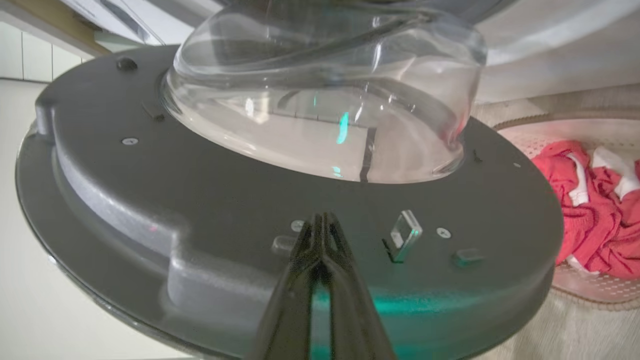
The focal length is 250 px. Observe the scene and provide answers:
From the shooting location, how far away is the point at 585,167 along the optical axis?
35.5cm

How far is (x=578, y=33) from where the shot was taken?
0.875ft

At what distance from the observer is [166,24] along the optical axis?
13.00 inches

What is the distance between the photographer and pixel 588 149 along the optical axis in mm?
362

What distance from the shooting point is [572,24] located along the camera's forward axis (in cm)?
25.9

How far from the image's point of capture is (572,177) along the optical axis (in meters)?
0.36

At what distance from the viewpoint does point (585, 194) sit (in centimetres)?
34.2

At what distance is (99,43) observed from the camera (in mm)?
417
